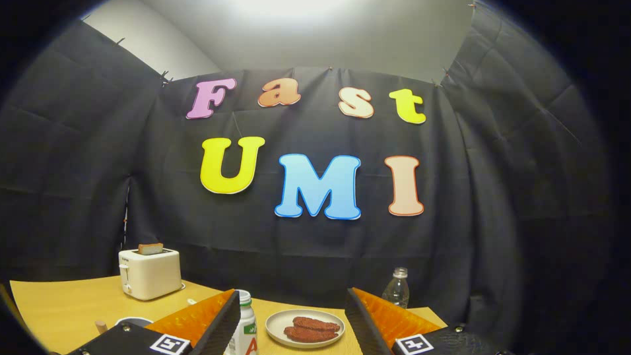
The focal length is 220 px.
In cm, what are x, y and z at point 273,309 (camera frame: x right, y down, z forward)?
(-11.7, 43.7, 50.7)

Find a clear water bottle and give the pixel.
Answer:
(396,289)

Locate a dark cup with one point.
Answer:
[134, 321]

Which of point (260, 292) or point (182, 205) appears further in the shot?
point (182, 205)

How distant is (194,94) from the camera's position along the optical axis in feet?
3.770

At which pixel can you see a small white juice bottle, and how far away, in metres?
(243, 338), 0.210 metres

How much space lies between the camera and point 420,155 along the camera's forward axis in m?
0.895

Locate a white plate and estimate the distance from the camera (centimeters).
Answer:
(305, 327), 39.9 centimeters

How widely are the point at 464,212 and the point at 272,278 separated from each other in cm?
85.2

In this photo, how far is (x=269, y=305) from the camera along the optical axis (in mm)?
534

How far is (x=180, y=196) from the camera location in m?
0.921

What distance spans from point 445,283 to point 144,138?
1832 mm

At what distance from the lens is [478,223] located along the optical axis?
2.220ft

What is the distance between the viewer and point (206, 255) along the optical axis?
809 mm

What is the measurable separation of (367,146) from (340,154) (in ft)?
0.433

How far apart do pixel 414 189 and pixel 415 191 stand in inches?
0.43

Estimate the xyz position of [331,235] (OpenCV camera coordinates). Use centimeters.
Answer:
(6.5, 25.2, 80.2)

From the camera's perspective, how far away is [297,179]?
888mm

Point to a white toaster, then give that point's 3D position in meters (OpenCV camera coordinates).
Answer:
(150,272), at (-0.493, 0.306, 0.442)

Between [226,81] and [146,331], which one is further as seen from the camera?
[226,81]

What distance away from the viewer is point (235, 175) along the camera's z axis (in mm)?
934

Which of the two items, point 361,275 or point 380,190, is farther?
point 380,190
